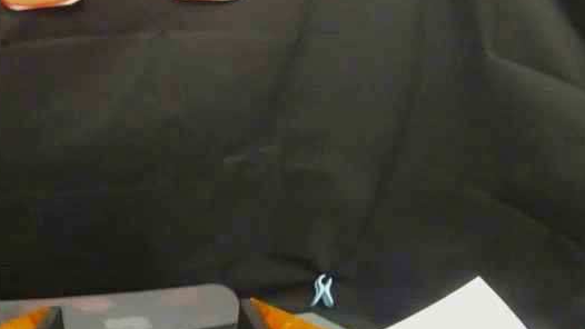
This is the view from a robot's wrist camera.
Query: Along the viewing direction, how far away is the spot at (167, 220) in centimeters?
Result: 86.5
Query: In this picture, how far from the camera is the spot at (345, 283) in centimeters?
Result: 126.4
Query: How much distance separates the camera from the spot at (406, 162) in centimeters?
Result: 103.3
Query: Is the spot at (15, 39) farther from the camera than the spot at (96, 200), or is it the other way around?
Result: spot at (96, 200)
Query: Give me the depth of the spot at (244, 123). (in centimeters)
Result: 82.7
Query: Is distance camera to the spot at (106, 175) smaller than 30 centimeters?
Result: Nope.
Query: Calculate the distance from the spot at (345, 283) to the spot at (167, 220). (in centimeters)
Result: 73.4
